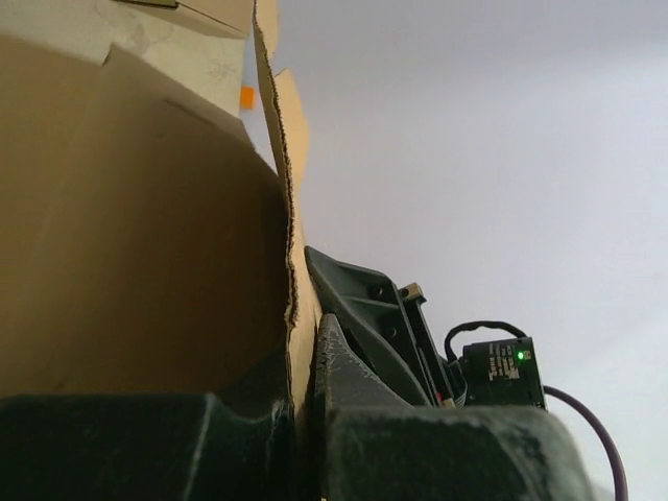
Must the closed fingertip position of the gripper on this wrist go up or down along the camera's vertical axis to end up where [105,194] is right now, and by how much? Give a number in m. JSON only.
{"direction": "up", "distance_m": 0.052}

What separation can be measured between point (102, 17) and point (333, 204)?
456 millimetres

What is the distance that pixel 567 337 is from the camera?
746 millimetres

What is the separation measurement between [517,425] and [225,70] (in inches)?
25.73

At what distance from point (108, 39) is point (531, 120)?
2.005 ft

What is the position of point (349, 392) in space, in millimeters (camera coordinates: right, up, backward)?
(2, -26, -77)

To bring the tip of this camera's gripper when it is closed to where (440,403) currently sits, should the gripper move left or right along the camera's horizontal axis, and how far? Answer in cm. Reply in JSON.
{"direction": "right", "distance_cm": 1.6}

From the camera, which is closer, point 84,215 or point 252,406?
point 252,406

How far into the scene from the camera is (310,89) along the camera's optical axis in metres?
0.695

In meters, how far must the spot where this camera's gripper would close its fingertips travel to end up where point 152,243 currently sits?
0.080

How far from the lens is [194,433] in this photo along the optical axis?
36 millimetres

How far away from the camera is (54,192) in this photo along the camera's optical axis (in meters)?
0.180

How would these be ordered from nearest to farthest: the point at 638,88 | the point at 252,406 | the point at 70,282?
1. the point at 252,406
2. the point at 70,282
3. the point at 638,88

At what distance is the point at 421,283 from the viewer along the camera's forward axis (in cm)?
75.3

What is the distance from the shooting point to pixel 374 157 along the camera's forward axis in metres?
0.710

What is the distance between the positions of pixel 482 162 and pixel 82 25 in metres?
0.584

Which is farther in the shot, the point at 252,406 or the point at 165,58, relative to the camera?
the point at 165,58

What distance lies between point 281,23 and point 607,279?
71.8 cm

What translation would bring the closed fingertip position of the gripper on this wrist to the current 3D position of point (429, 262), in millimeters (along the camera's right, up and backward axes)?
(173, 9, -595)

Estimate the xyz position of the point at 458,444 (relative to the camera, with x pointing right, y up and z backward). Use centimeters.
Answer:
(0.9, -1.4, -3.1)

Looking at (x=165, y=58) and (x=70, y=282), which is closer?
(x=70, y=282)

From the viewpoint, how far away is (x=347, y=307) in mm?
223

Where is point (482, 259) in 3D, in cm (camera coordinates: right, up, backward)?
(25.8, -1.0, -73.1)

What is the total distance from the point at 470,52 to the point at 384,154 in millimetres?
211

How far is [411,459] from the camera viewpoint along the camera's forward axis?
0.030 metres

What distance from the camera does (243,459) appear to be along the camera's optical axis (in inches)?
1.94

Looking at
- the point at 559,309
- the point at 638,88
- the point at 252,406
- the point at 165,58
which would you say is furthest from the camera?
the point at 559,309
